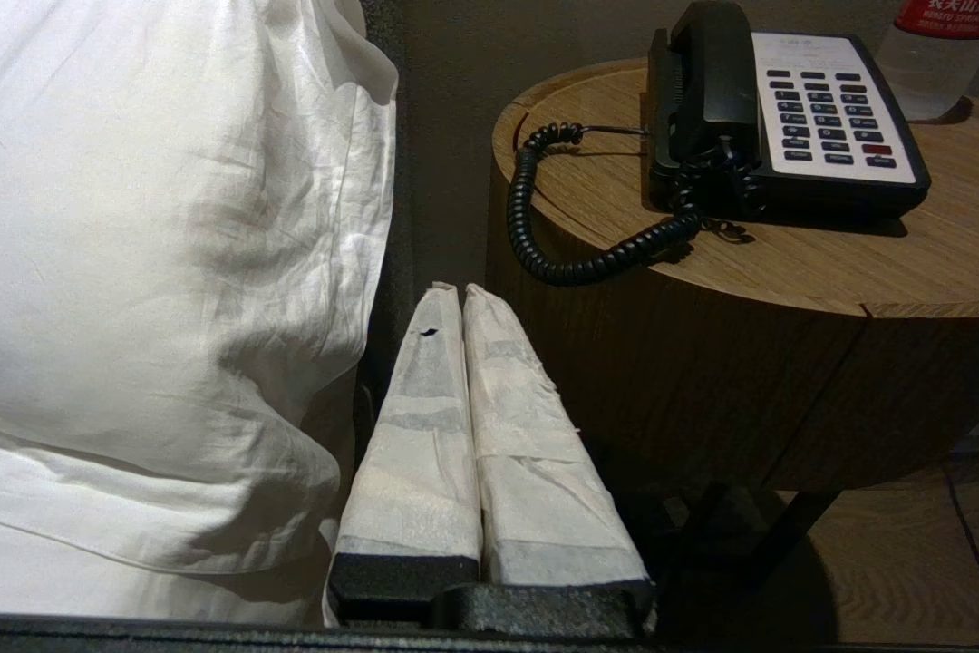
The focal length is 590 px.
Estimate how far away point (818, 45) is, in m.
0.46
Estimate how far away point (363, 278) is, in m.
0.40
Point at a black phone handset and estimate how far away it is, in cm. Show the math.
Location: (703, 130)
Edges: (523, 266), (754, 78)
Size in pixels = sqrt((754 - 523)**2 + (266 - 78)**2) = 298 px
Physical size ~ 19.1 cm
Depth = focal length * physical size / size in pixels = 590 * 19.1 / 298 = 37.8 cm
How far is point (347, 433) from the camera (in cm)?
51.4
